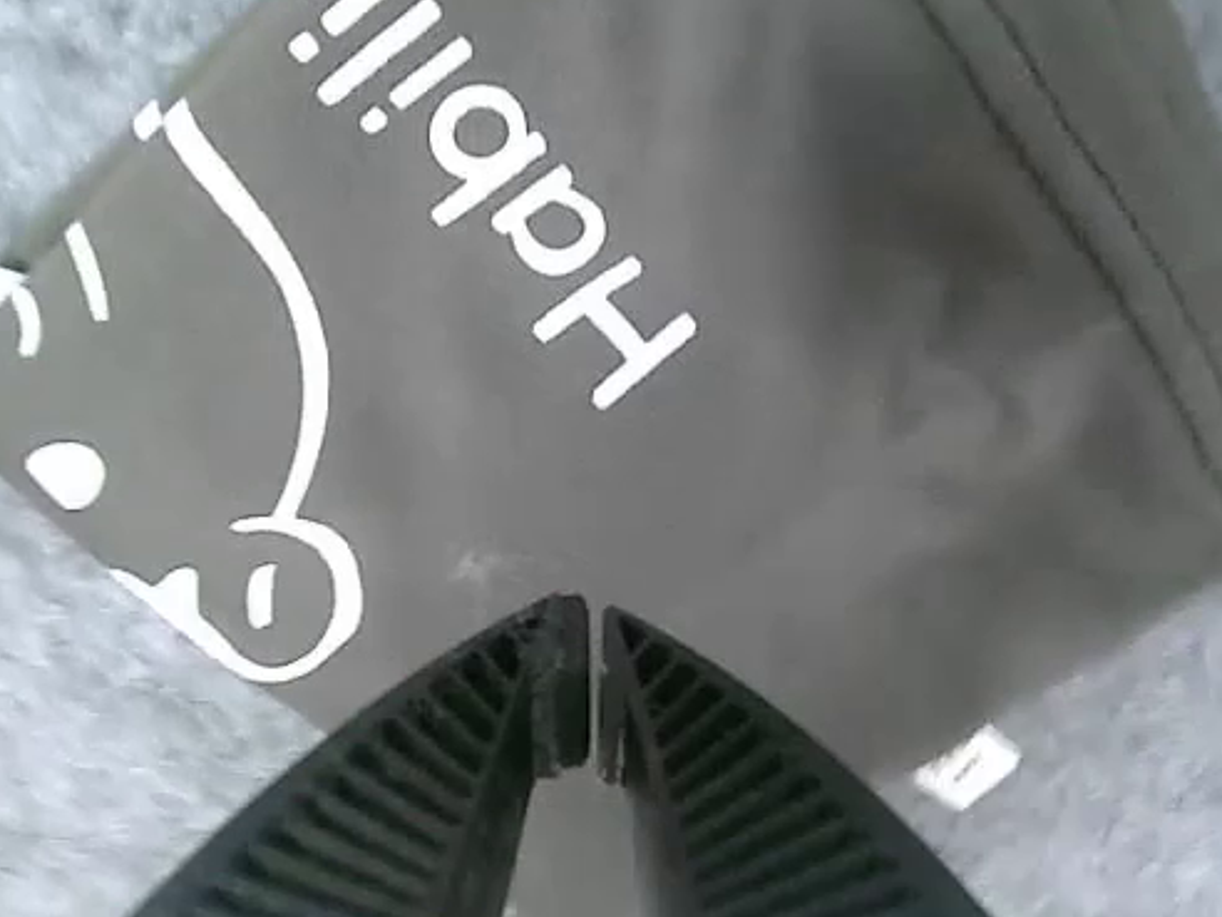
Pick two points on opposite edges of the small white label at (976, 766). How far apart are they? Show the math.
Real size ≈ 1.9 cm
Edges: (931, 796), (1012, 743)
Apparent size = √((1012 − 931)² + (796 − 743)²) = 97 px
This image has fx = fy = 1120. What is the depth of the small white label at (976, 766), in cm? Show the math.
Distance from the camera = focal length × real size ÷ apparent size = 1120 × 1.9 ÷ 97 = 21.9 cm
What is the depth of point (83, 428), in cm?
18.8
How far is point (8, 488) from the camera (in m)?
0.19
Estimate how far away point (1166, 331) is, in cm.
17.7
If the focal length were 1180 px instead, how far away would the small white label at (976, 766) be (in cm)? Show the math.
Distance from the camera = focal length × real size ÷ apparent size = 1180 × 1.9 ÷ 97 = 23.1 cm
